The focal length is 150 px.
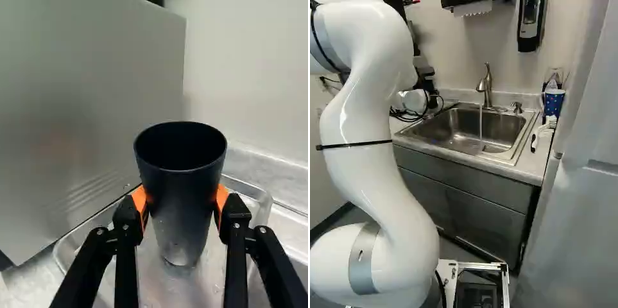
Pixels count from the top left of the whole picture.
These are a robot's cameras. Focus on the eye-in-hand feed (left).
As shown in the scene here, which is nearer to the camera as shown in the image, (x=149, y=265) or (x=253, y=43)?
(x=149, y=265)

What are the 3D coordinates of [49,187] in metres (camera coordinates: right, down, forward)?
(-0.123, 0.040, 0.205)

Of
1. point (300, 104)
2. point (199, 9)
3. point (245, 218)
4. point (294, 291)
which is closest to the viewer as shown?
point (294, 291)

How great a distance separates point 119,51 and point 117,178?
184 mm

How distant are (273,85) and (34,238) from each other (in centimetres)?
44.9

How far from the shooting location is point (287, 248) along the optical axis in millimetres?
212

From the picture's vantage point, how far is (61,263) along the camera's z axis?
0.21 meters

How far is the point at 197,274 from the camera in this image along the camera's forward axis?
0.647 feet

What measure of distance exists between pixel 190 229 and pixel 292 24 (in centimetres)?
35.6

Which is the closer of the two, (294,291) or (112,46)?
(294,291)

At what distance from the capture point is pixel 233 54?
11.73 inches

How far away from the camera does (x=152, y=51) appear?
0.803 ft

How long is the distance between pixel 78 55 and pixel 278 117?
0.34 meters

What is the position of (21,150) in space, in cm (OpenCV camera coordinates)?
(-13.1, -0.2, 17.7)

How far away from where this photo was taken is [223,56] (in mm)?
312

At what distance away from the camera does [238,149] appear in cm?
33.5

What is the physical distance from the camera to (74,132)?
0.21 meters

